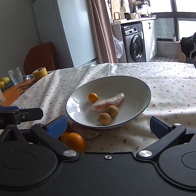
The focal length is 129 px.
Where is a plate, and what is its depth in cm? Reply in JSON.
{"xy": [139, 86], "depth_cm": 33.3}
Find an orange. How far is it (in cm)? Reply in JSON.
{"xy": [75, 141], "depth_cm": 20.3}
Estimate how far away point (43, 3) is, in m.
0.977
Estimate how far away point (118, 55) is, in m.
1.617
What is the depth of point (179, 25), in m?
2.197
